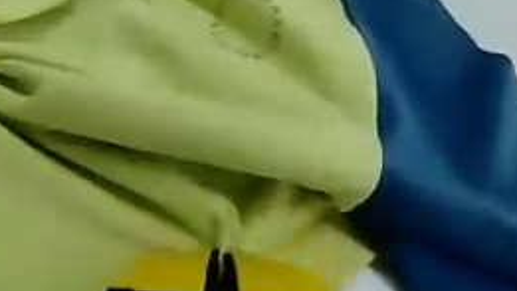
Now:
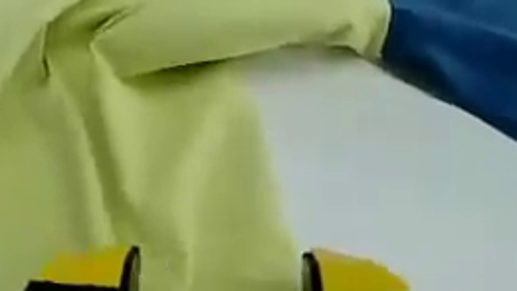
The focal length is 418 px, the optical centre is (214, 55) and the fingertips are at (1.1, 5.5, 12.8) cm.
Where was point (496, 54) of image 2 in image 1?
[499, 254]
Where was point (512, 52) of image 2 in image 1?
out of view
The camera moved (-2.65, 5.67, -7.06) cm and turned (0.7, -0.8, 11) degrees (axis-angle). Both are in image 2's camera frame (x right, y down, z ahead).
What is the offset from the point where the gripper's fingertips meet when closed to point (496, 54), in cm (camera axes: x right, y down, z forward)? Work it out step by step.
Same point in image 1: (499, 254)
Lens distortion: too large to triangulate
Estimated depth ~ 18.0 cm
Right of the camera ~ 14.5 cm
Down from the camera ~ 0.0 cm
From the fingertips = (right, down, depth) - fingertips = (14.5, 0.0, 18.0) - (1.1, 5.5, 12.8) = (13.4, -5.5, 5.2) cm
If I closed now, would that point be between the fingertips? no
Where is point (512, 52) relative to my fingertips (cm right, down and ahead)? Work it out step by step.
Same point in image 1: out of view, so can't triangulate
Estimated depth ~ 17.9 cm
Right of the camera ~ 15.6 cm
Down from the camera ~ -0.2 cm
From the fingertips = (right, down, depth) - fingertips = (15.6, -0.2, 17.9) - (1.1, 5.5, 12.8) = (14.5, -5.7, 5.1) cm
If I closed now, would that point be between the fingertips? no
